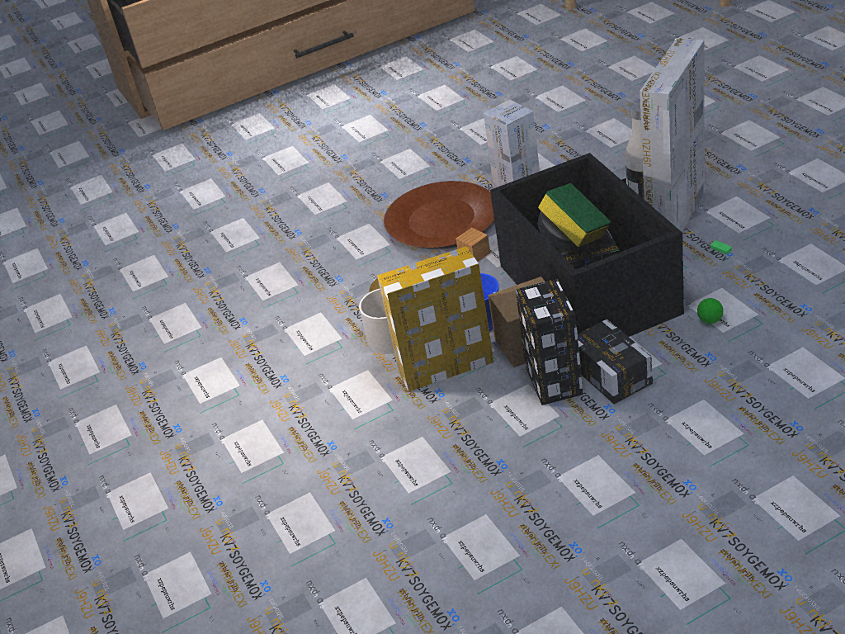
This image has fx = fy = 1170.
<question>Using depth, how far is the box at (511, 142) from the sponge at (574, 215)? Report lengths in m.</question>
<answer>0.29m</answer>
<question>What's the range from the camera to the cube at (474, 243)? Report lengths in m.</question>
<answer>2.17m</answer>
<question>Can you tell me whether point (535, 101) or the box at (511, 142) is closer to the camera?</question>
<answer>The box at (511, 142)</answer>
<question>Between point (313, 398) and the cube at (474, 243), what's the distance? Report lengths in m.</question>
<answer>0.44m</answer>
